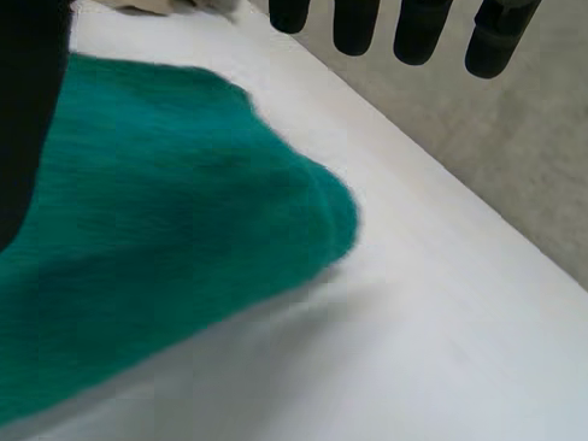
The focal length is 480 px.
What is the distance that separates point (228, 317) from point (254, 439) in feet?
0.184

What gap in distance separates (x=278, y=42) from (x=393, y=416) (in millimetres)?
593

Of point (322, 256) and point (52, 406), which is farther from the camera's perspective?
point (322, 256)

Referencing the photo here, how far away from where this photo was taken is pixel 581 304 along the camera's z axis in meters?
0.514

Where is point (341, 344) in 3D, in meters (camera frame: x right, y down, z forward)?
(0.024, 0.064, 0.247)

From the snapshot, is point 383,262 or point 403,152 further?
point 403,152

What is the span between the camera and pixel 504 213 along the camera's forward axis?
61.3 centimetres

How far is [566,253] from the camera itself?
22.64 inches

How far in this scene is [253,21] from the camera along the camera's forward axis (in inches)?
28.50

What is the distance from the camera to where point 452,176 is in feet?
2.108

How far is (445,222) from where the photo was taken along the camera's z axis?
0.473 meters

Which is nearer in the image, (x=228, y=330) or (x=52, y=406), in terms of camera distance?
(x=52, y=406)

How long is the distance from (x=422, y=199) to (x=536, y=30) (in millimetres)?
267

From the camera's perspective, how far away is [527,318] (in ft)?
1.313

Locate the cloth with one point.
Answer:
(127,286)

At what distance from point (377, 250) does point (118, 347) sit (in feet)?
0.706

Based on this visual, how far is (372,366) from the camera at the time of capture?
24.7cm

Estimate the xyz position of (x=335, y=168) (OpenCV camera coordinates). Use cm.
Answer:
(3.6, -4.6, 42.5)
